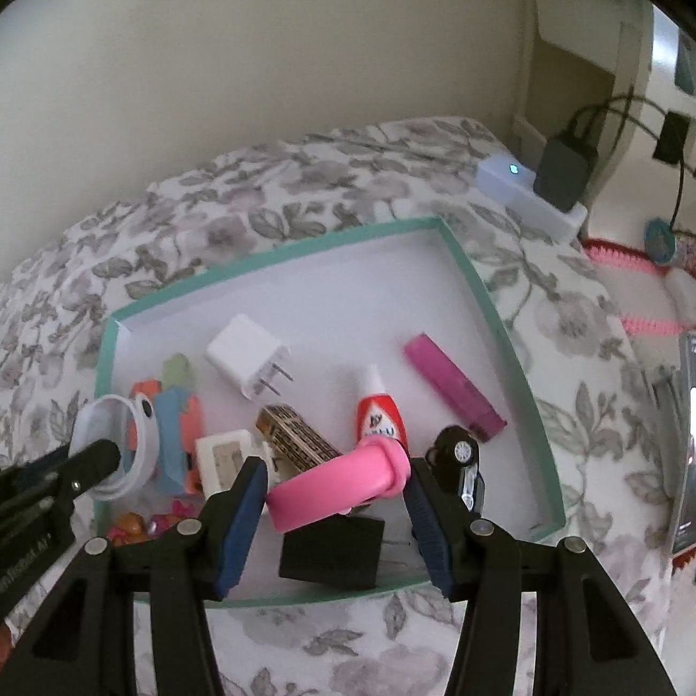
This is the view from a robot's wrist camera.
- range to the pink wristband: 9.7 centimeters
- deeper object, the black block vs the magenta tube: The magenta tube
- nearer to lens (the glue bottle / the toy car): The toy car
